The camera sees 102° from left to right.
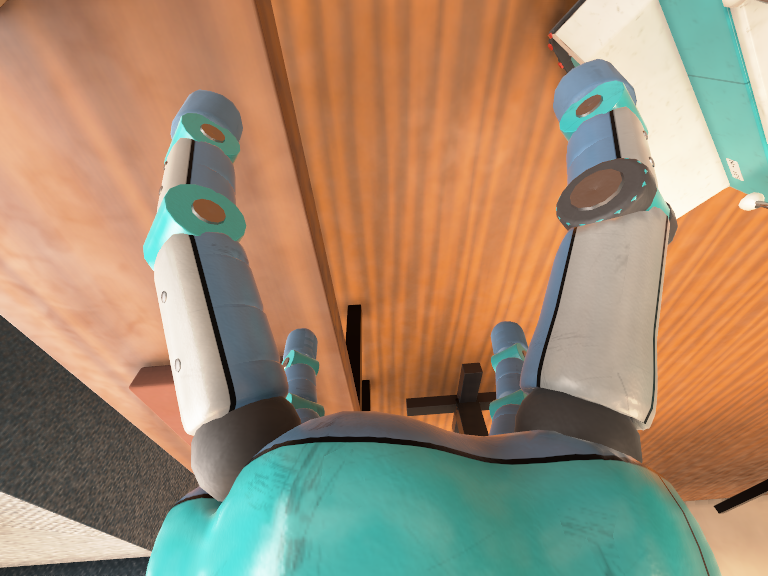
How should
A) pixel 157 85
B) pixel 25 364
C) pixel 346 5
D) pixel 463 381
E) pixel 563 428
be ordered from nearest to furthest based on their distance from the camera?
pixel 563 428 < pixel 157 85 < pixel 346 5 < pixel 25 364 < pixel 463 381

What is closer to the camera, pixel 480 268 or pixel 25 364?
pixel 25 364

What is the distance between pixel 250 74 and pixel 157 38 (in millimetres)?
48

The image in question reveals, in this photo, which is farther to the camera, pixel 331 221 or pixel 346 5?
pixel 331 221

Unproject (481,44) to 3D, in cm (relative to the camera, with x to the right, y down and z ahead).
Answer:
(17.0, -42.4, 54.3)

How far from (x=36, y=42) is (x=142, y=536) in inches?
40.39

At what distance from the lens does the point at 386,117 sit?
61.0 cm

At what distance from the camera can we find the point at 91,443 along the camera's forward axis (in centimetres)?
65.0

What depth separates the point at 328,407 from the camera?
1.372 feet

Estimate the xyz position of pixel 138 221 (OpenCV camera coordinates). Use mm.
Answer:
(-184, -50, 234)

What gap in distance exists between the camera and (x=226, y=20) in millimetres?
164

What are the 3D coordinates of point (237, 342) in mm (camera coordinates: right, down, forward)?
(-23, 9, 49)

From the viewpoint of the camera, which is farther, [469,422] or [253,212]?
[469,422]

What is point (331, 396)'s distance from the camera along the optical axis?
1.317 ft

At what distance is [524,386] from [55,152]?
297 mm

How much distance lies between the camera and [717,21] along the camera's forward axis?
371mm

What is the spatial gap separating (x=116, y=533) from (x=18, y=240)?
2.618 ft

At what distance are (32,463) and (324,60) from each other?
0.87 m

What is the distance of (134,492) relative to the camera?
2.448ft

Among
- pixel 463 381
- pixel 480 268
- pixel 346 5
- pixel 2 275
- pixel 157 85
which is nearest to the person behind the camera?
pixel 157 85

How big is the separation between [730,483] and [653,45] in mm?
3226

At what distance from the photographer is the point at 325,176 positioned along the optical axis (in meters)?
0.68

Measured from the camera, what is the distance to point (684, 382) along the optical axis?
1301 mm
